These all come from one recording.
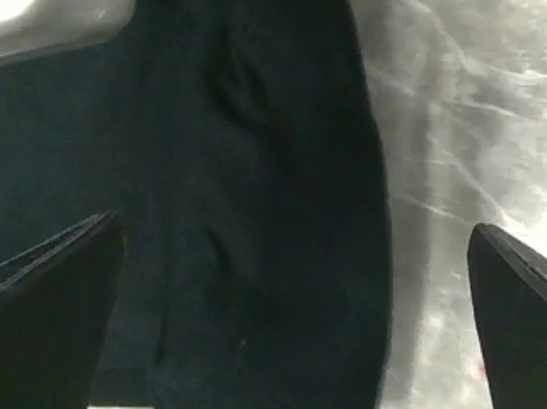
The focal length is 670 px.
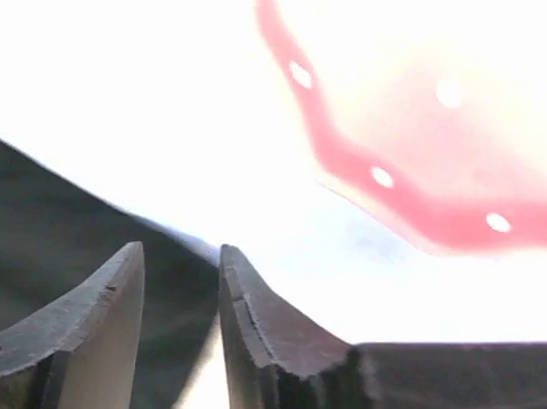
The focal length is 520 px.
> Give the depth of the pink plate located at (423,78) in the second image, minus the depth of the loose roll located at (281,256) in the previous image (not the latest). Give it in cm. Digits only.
-7.1
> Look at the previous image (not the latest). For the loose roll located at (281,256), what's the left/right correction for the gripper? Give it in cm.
left: 0.8
